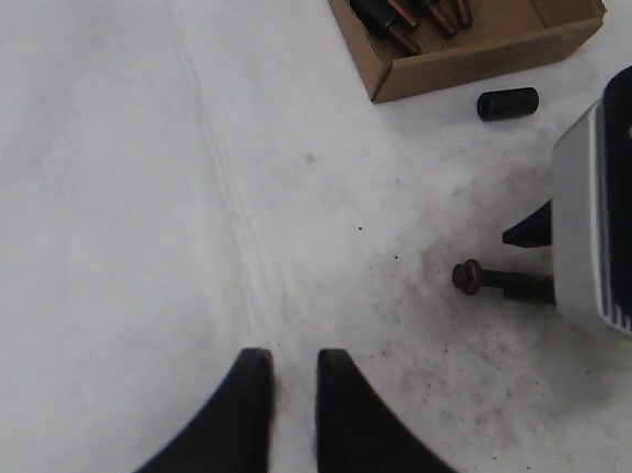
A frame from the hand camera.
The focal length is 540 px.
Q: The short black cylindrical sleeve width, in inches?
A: 0.8in.
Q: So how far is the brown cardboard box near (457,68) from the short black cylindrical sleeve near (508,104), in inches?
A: 1.6in.
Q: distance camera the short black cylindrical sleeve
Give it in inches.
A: 13.7in.
